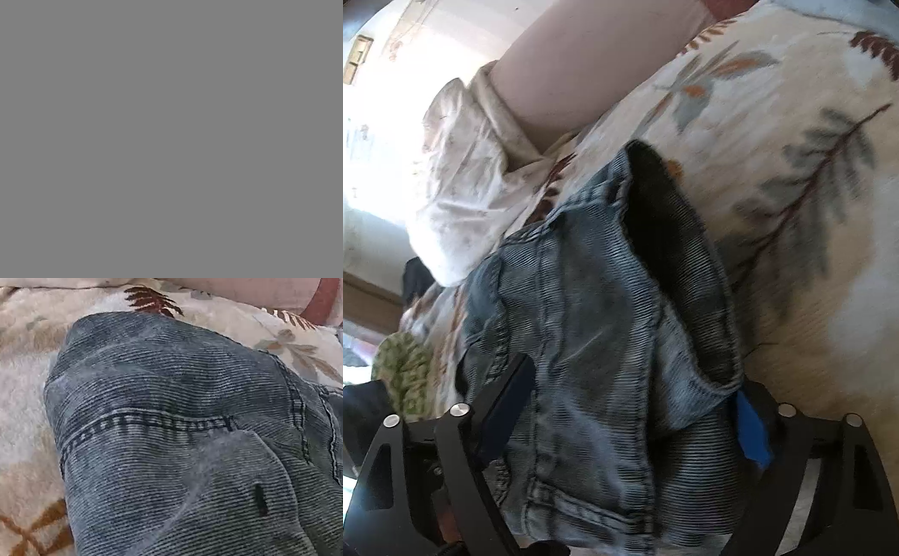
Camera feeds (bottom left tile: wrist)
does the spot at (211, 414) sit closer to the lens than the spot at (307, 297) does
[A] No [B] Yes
[B]

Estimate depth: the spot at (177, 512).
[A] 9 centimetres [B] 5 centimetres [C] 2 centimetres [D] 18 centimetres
[A]

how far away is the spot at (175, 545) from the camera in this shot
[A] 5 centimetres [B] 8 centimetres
[B]

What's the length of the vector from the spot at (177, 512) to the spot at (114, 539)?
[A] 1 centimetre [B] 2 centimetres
[B]

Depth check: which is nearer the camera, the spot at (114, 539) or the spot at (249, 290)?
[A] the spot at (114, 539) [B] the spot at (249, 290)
[A]

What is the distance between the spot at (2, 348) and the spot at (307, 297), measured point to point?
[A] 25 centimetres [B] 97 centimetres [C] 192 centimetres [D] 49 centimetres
[D]

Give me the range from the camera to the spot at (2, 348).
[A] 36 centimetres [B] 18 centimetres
[B]

